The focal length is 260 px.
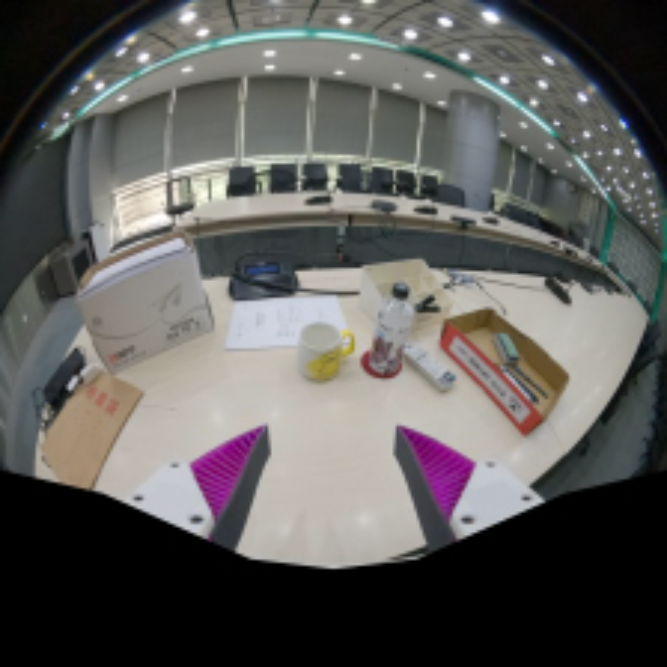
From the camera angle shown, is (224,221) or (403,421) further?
(224,221)

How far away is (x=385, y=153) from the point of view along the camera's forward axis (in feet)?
15.804

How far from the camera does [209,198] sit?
12.583ft

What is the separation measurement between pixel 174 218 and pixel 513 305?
5.348m

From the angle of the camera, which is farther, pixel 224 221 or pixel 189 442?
pixel 224 221

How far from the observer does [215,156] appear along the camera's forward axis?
11.869ft

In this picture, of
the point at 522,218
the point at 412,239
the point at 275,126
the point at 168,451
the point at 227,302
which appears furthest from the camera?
the point at 275,126

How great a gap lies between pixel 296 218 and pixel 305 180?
135.42 inches

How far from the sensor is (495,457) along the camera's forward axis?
0.379 meters

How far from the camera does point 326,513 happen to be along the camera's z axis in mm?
312

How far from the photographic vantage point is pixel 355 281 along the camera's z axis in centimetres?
85.6

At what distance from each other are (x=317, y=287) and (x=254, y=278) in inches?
7.73

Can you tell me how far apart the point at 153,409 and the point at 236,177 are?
178.84 inches

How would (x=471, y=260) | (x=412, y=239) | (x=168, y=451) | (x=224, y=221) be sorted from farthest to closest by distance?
(x=471, y=260) > (x=412, y=239) > (x=224, y=221) > (x=168, y=451)

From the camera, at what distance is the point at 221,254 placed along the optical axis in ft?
6.524

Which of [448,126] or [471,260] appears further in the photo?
[448,126]

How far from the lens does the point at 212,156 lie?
3586 millimetres

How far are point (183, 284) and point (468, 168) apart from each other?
474.4 cm

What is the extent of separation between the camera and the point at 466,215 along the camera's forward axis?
2287 millimetres

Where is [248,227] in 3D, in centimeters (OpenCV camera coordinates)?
(-62.7, -75.7, 170.9)

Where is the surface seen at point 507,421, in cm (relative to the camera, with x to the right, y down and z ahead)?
(37.0, 19.2, 44.2)

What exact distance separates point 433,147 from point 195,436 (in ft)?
23.515

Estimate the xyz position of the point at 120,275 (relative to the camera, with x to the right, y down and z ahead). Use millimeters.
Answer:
(-444, -117, 387)
